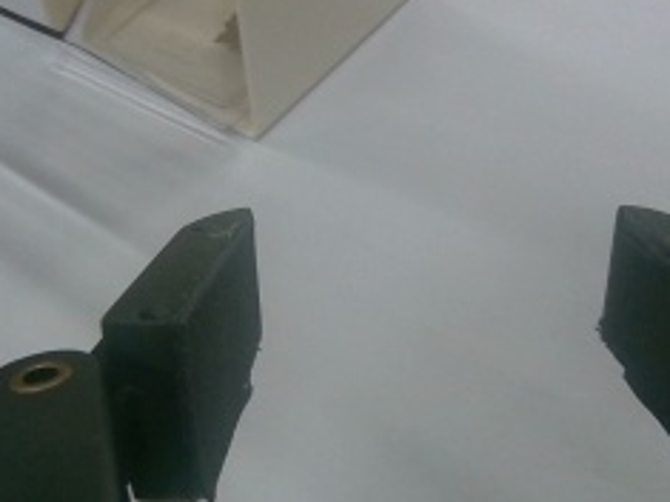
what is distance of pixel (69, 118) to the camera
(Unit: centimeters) 28.9 cm
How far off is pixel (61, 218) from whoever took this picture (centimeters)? 25.1 cm
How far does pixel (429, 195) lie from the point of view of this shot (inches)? 9.0 in
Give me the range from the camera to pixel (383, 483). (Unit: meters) 0.167 m
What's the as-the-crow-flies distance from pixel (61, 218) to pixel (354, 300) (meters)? 0.125 m
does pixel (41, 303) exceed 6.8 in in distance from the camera yes
